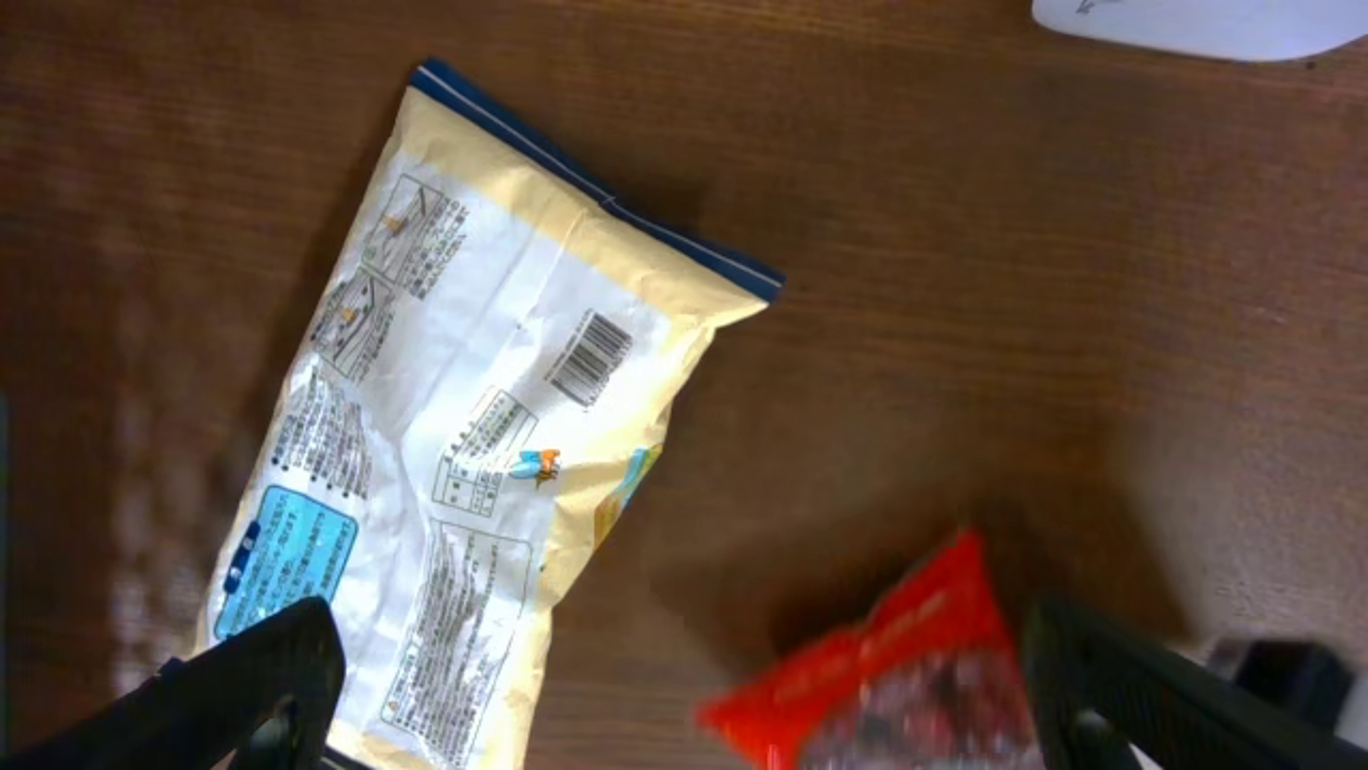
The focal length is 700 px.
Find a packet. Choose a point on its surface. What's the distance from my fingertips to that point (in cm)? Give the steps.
Where the fingertips would meet: pixel (679, 632), depth: about 9.5 cm
Packet: pixel (520, 317), depth: about 20.6 cm
Ahead = object depth - fingertip depth = 20.6 - 9.5 = 11.1 cm
Right of the fingertips: about -4.8 cm
Down from the fingertips: about -5.4 cm
Distance = sqrt(ahead^2 + right^2 + down^2) = sqrt(11.1^2 + (-4.8)^2 + (-5.4)^2) = 13.2 cm
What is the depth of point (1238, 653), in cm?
25.3
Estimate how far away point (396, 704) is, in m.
0.227
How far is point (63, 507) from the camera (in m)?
0.266
